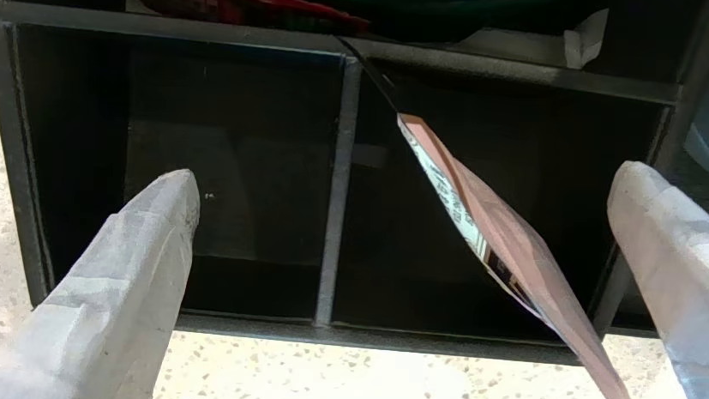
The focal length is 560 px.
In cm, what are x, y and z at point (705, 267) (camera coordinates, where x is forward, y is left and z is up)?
(9.1, -5.7, -1.1)

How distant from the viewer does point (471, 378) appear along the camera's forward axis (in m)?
0.233

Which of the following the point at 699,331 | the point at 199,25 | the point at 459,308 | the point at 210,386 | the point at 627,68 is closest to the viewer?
the point at 699,331

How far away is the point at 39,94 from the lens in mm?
138

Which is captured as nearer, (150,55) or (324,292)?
(324,292)

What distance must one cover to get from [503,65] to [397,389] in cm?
15.3

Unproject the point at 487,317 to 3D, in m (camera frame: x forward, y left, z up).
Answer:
(0.175, -0.042, -0.037)

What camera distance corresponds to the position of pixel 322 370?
0.230 m

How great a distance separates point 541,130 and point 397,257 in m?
0.069

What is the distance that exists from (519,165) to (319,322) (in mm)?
93

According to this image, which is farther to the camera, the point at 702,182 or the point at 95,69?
the point at 702,182

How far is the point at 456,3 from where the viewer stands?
134mm

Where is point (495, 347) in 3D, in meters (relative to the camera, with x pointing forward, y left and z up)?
(0.161, -0.041, -0.043)

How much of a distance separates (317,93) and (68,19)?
0.088 meters

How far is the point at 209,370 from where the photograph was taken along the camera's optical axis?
22.9 cm

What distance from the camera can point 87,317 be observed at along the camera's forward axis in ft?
0.270

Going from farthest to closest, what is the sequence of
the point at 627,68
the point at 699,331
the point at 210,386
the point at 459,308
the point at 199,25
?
the point at 210,386 > the point at 459,308 > the point at 627,68 > the point at 199,25 > the point at 699,331

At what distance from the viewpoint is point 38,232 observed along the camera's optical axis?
0.147m

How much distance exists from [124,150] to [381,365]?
0.428ft

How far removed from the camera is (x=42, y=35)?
0.443 ft

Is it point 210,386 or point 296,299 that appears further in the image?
point 210,386

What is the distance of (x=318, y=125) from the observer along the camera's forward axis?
19.9 cm

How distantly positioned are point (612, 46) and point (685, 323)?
0.093 metres
